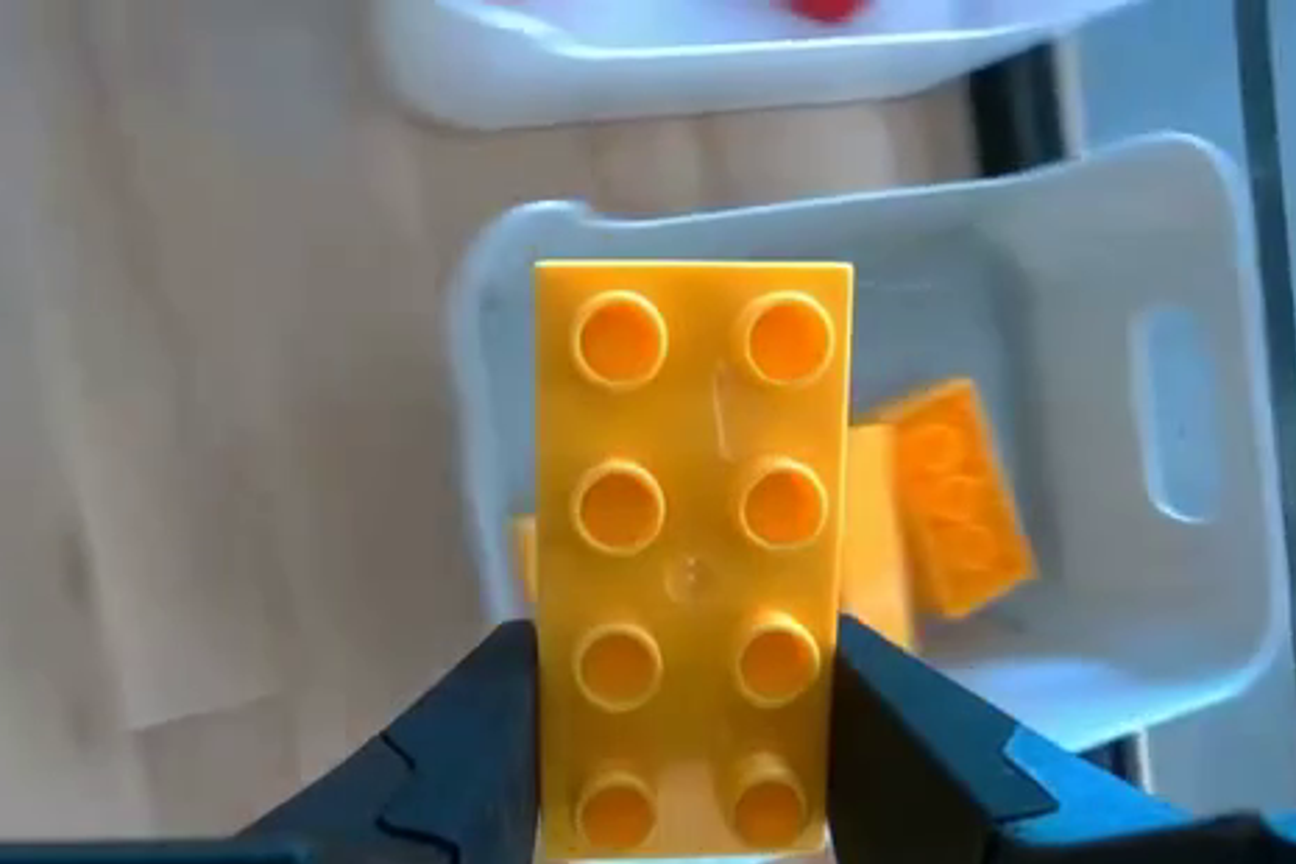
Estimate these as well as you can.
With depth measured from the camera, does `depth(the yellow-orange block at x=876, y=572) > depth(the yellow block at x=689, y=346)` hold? yes
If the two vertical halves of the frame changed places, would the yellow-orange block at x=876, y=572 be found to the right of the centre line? no
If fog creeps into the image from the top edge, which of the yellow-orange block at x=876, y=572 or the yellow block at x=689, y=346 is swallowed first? the yellow block
